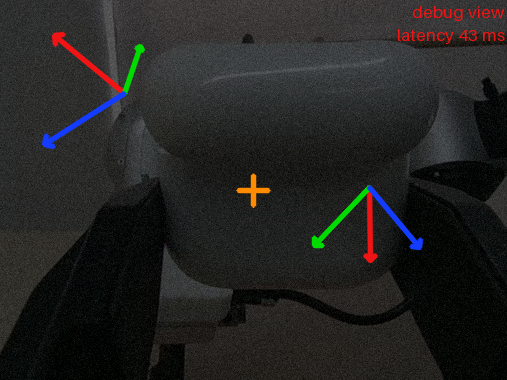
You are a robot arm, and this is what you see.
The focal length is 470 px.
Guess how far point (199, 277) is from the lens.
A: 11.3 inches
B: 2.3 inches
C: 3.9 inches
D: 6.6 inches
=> C
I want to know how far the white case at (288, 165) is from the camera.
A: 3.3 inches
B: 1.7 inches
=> A
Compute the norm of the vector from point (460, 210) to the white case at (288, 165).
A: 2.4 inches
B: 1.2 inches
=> B
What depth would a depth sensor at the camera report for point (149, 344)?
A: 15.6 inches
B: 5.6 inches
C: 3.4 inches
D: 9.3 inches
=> C
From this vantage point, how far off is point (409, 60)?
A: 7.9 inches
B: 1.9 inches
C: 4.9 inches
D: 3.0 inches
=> D
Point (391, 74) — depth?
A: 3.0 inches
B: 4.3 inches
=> A
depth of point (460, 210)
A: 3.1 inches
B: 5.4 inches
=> A
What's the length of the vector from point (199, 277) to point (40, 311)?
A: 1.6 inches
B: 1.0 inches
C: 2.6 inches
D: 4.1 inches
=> A
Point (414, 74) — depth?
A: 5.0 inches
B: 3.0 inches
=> B
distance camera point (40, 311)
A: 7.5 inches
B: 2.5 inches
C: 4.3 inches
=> B
